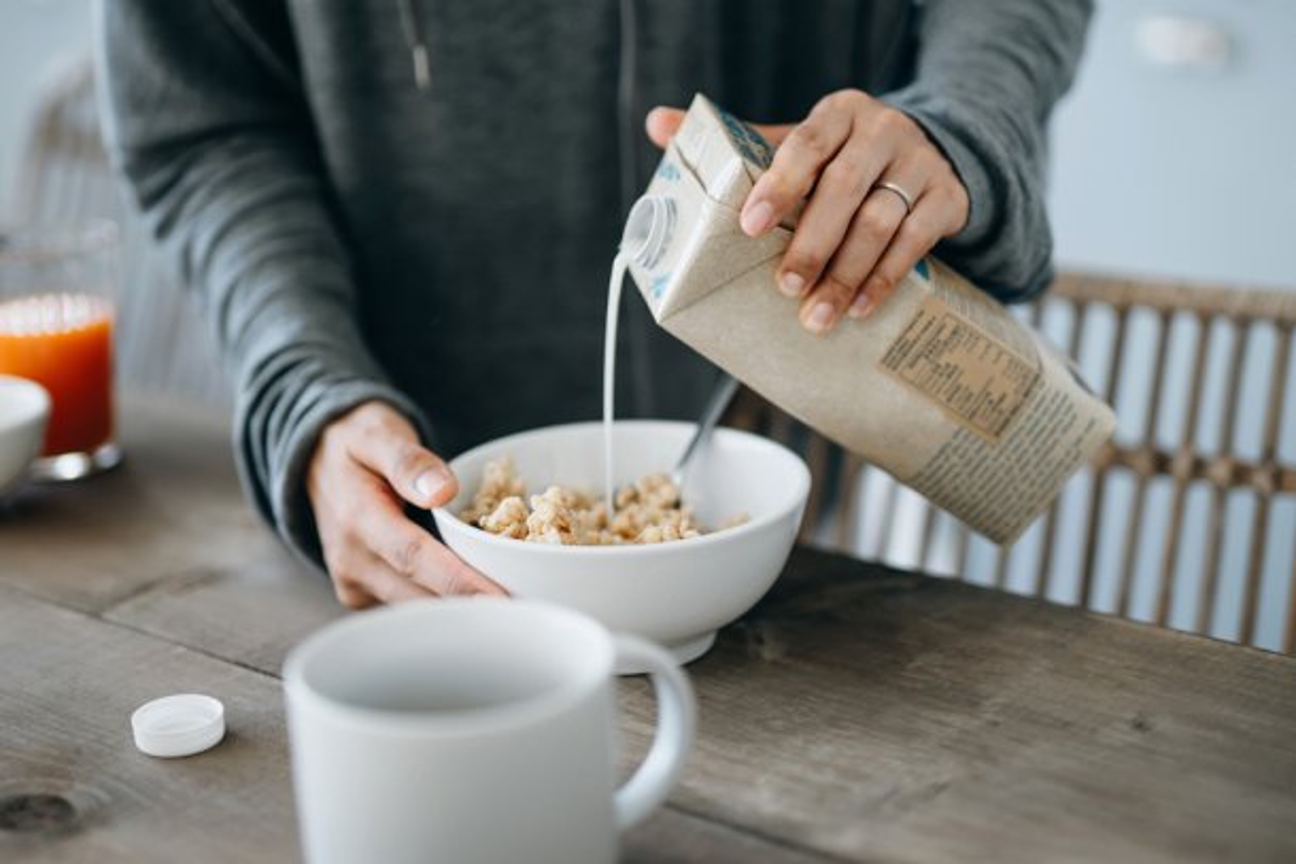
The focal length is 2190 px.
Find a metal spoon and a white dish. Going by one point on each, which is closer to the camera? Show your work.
Metal spoon: at (706, 425), depth ≈ 92.3 cm
White dish: at (659, 569), depth ≈ 80.0 cm
Depths: 80.0 < 92.3
Closer to the camera: white dish
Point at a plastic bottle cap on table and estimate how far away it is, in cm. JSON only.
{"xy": [179, 724], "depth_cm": 80.1}
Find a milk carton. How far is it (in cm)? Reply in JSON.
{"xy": [874, 368], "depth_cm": 83.5}
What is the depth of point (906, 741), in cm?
79.5
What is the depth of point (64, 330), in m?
1.119
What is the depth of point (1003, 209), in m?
0.903
